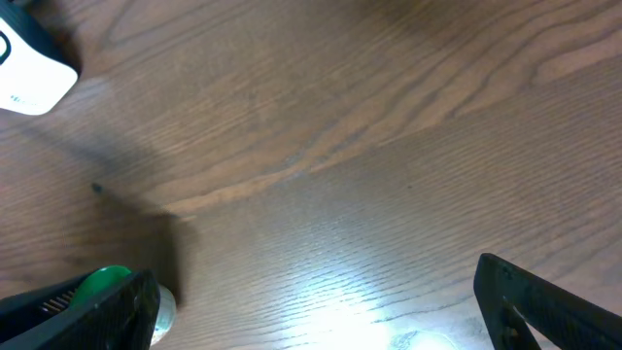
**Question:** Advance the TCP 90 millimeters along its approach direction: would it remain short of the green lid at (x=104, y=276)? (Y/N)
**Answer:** Y.

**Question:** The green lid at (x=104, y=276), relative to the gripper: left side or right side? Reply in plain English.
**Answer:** To center on the green lid at (x=104, y=276), the arm must translate left.

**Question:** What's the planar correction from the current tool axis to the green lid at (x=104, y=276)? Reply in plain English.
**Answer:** The sideways and vertical offset from the gripper's axis to the green lid at (x=104, y=276) is 203 millimeters to the left and 151 millimeters down.

